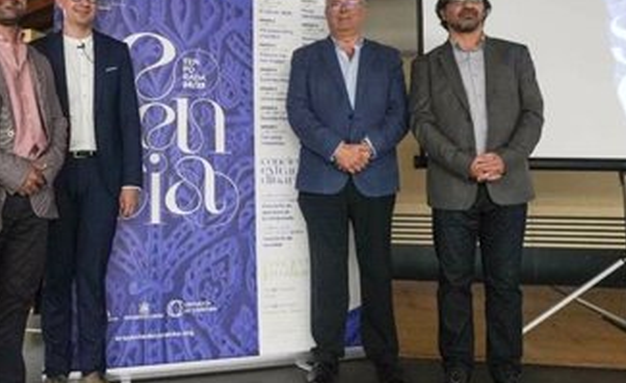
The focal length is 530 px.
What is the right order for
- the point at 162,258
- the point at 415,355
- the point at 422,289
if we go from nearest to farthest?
the point at 162,258, the point at 415,355, the point at 422,289

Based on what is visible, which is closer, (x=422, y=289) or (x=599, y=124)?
(x=599, y=124)

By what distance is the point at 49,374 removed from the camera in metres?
2.11

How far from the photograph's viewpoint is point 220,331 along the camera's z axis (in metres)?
2.60

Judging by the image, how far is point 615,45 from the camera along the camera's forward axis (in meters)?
3.22

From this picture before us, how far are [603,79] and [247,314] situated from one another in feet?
7.79

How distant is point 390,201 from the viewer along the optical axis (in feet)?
8.16

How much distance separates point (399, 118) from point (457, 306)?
34.1 inches

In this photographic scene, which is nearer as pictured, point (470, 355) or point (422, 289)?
point (470, 355)

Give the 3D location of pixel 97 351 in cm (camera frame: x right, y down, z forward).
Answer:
(-93, 68, 218)

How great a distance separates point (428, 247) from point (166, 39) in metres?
3.83

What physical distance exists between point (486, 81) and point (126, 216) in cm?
166

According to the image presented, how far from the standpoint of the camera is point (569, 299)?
3174 mm

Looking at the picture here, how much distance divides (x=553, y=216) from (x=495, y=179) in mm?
3590

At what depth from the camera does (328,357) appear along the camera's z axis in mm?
2515

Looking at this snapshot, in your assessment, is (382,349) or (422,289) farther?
(422,289)

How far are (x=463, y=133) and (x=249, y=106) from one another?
3.40 feet

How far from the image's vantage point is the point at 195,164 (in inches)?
101

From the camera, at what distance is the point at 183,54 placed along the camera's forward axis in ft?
8.42

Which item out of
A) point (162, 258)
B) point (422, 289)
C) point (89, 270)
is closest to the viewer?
point (89, 270)

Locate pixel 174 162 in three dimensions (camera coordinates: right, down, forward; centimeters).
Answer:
(-69, -14, 252)

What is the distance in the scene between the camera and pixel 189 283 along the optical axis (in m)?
2.54

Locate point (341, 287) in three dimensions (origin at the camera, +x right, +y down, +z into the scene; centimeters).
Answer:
(11, 44, 250)
